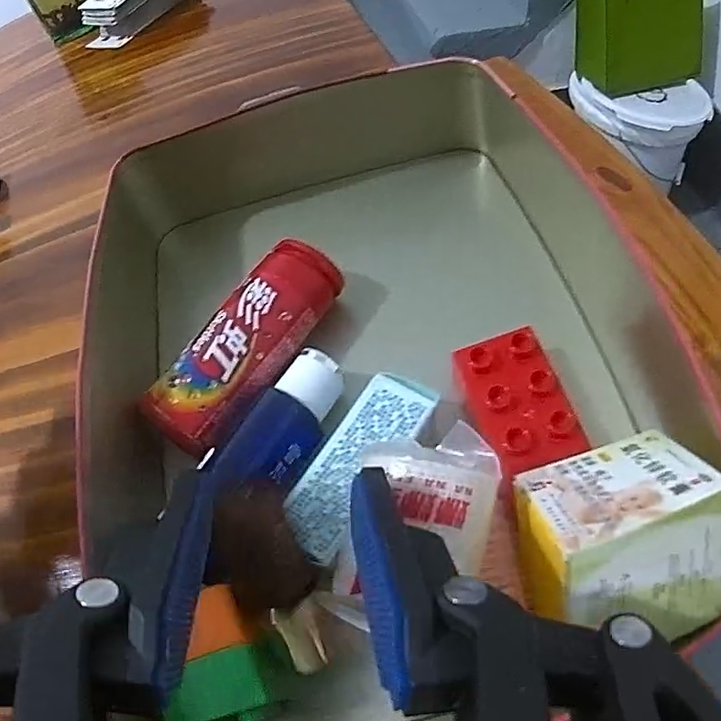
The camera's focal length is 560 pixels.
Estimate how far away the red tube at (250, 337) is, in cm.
21.0
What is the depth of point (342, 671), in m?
0.157
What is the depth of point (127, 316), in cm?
22.3
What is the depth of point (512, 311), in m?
0.213
